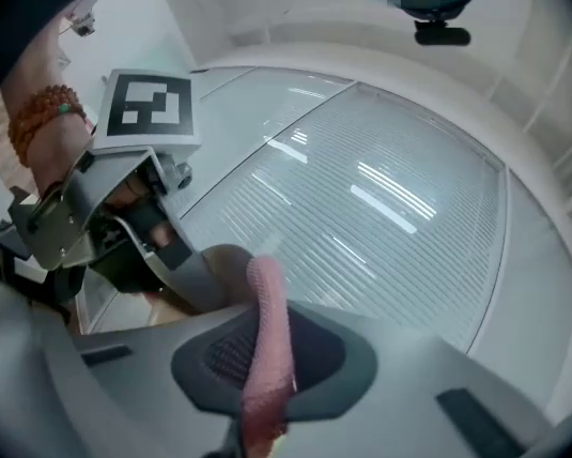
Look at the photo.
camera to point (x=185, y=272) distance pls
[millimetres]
Approximately 90 mm.

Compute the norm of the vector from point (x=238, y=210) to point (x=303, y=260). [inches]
roughly 11.2 in

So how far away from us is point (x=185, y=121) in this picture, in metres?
Depth: 0.076 m.

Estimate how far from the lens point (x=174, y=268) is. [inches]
Its depth is about 3.3 in.

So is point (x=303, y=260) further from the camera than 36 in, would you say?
No.

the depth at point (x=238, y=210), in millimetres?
It's about 553 mm away.

